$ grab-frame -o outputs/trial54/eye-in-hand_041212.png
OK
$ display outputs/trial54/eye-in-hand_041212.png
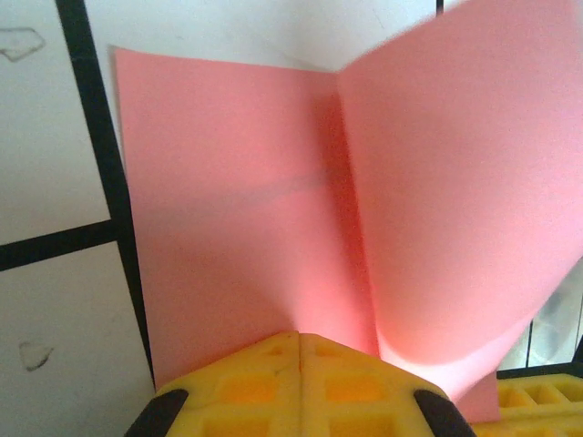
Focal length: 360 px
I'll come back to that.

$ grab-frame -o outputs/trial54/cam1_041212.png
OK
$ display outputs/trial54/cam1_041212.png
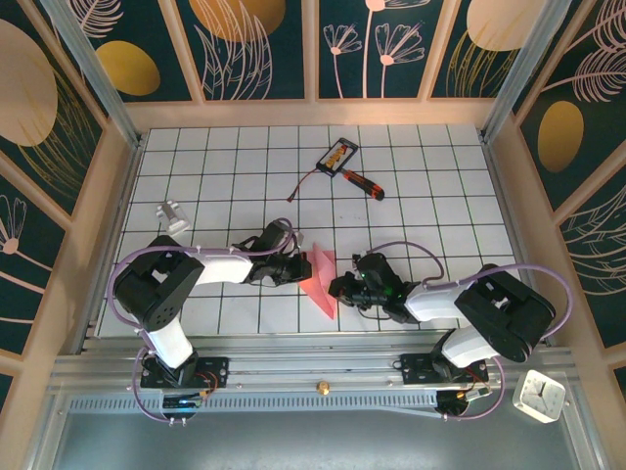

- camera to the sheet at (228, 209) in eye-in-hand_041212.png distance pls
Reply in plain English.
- I'd estimate 7.6 cm.
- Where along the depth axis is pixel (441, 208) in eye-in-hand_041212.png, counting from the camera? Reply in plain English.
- Around 7.7 cm.
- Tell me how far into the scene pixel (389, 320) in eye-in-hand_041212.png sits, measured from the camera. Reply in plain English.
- About 9.9 cm.
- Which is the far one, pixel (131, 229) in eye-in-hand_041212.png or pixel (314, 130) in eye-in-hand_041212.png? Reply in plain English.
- I'd go with pixel (314, 130) in eye-in-hand_041212.png.
